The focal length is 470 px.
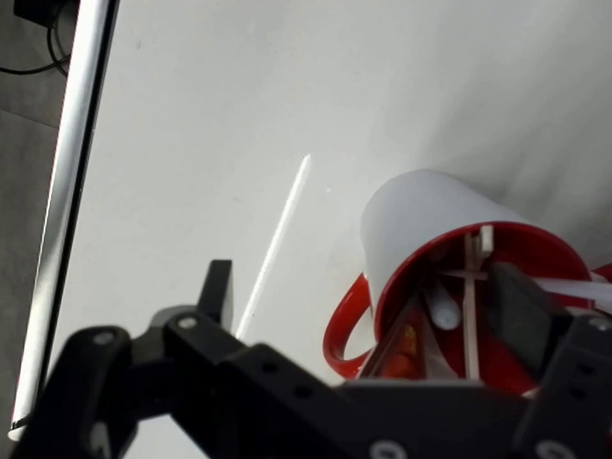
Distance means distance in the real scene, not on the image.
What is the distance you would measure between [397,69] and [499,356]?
16.1 cm

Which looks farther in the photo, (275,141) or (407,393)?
(275,141)

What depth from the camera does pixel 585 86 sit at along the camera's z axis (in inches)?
10.77

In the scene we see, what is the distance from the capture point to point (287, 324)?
1.096 ft

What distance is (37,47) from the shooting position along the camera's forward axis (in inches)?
44.95

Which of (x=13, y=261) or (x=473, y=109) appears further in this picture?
(x=13, y=261)

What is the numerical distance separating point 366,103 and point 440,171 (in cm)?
6.1

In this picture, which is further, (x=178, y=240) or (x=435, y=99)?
(x=178, y=240)

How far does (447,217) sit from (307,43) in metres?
0.133

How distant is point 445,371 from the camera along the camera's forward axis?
228 millimetres

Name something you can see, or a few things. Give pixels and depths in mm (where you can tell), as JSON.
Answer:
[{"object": "pale stick", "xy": [470, 319], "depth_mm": 226}, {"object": "pen", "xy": [442, 313]}, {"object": "mug", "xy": [419, 213], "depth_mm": 216}]

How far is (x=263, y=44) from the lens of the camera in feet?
0.871

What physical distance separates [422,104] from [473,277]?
0.107 metres

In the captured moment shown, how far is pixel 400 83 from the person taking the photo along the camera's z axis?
0.272 m

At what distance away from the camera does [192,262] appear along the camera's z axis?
318mm

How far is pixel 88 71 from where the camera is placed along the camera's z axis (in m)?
0.301

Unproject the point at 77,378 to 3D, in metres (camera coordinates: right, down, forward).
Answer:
(-0.046, 0.030, 0.091)

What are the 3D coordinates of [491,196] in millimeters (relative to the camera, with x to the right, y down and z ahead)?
(113, -20, 296)
